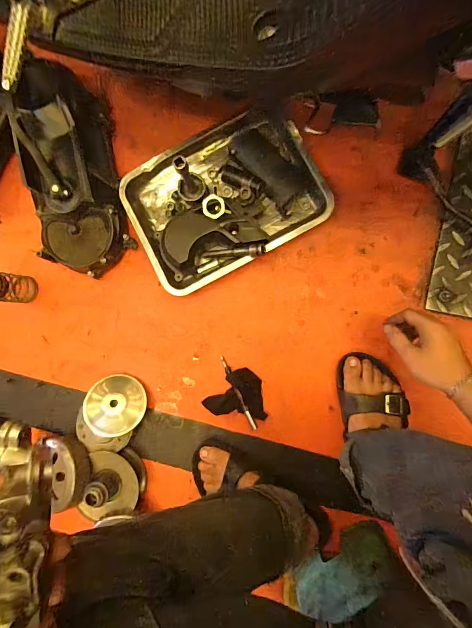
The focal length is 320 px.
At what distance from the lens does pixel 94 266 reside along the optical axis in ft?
2.066

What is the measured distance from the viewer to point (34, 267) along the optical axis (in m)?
0.711

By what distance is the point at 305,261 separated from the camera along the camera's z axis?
617mm

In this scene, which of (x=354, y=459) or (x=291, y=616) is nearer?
(x=291, y=616)

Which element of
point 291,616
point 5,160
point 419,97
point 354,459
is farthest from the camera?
point 5,160

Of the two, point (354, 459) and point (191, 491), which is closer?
point (354, 459)

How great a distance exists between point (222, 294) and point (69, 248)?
0.978 feet

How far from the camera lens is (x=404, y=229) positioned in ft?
1.947

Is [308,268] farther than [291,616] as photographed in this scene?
Yes

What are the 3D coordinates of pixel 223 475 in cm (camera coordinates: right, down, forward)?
(-2.2, 29.1, 57.8)

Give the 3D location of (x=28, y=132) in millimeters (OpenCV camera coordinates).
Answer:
(-377, -331, 586)

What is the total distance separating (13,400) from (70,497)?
0.238m

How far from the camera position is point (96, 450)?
0.611 m

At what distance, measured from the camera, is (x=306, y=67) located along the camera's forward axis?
22.19 inches

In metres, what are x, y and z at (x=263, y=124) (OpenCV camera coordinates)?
(0.052, -0.359, 0.609)

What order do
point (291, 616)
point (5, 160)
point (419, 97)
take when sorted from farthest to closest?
point (5, 160), point (419, 97), point (291, 616)

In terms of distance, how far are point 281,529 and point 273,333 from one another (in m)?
0.315

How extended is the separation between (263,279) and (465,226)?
373 mm

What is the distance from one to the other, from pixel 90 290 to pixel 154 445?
1.143 ft

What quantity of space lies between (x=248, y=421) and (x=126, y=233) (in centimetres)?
43.4

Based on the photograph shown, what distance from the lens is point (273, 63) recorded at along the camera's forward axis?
0.554 metres

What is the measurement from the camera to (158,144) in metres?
0.684

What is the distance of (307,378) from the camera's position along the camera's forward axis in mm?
618
